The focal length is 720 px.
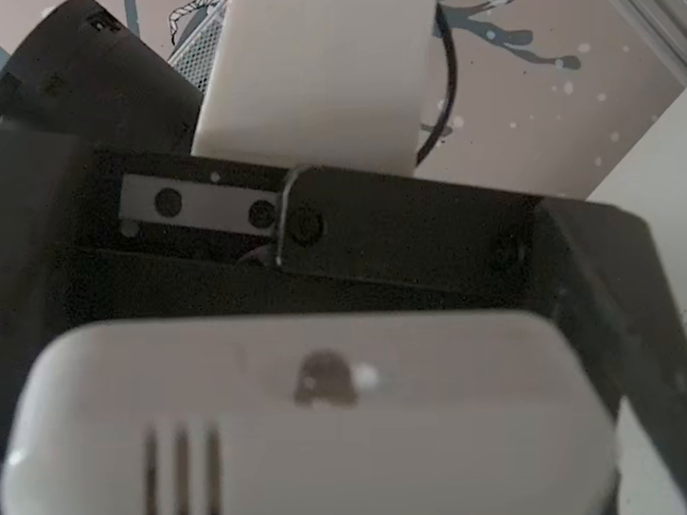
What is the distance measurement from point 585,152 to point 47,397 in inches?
29.82

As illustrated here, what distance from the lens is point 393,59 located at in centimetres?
14.1

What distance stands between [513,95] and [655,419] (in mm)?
675

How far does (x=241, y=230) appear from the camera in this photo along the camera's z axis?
0.147m

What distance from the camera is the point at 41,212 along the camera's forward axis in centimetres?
10.4

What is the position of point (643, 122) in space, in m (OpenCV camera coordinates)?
(0.307, -0.132, 0.756)

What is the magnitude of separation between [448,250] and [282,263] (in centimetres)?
3.3

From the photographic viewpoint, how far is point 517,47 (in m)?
0.728

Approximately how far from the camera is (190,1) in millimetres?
683

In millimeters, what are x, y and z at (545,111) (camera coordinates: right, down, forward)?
(204, -142, 743)

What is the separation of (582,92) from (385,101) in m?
0.656

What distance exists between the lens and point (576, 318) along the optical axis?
0.124 m

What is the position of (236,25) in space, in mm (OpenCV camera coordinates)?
(-21, -42, 136)

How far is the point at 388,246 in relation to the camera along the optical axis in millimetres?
141

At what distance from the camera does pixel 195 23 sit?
2.254 feet

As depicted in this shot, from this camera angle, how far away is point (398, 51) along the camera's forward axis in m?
0.140
